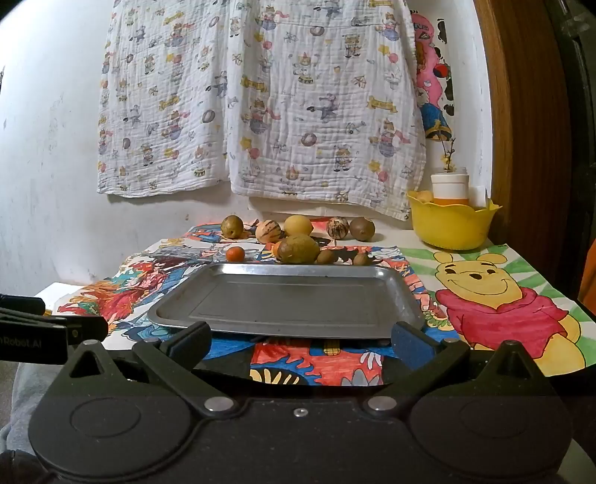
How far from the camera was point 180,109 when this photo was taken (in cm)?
63.6

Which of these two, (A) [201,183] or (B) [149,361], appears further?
(A) [201,183]

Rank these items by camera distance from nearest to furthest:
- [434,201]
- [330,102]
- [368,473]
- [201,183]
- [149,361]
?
[368,473], [149,361], [434,201], [330,102], [201,183]

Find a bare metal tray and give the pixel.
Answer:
[287,320]

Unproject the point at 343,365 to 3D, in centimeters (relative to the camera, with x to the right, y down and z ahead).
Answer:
(3.6, 9.5, 22.9)

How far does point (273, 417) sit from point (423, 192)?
60.9 cm

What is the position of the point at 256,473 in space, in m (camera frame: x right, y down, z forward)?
(-0.008, 0.036, 0.036)

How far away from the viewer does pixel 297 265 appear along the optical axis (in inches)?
16.98

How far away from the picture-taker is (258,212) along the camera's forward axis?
2.334 feet

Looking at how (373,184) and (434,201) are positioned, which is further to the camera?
(373,184)

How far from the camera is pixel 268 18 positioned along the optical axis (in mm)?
510

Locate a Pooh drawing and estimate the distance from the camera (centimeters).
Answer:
(495, 298), 32.2 centimeters

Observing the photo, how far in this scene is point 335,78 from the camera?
0.551m

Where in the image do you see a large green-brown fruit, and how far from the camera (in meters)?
(298, 248), 0.437 meters

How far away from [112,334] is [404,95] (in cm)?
69.0

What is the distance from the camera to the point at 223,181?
2.243 feet

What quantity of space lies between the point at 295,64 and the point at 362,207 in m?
0.391

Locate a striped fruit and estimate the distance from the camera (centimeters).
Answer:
(267,231), 56.3 centimeters

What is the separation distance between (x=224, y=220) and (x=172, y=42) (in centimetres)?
57.5

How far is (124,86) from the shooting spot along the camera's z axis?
61.5 cm

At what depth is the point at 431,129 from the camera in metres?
0.570

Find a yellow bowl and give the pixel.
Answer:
[453,227]

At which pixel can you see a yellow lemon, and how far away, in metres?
(297,224), 0.593 metres
